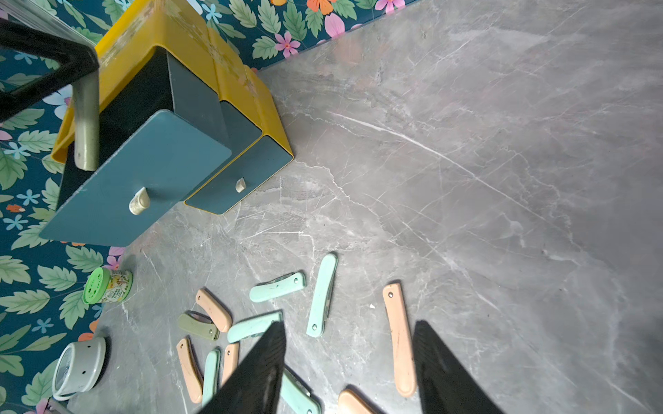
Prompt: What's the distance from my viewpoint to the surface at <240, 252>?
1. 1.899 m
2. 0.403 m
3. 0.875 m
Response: 2.

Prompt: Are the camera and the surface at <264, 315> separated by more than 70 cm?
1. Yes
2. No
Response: 2.

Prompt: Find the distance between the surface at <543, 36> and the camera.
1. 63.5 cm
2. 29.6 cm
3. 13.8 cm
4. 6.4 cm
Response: 2.

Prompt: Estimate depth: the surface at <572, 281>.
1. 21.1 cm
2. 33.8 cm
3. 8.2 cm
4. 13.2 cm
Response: 1.

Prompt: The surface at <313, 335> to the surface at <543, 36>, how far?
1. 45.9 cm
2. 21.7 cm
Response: 1.

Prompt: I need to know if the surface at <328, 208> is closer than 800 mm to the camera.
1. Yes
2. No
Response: 1.

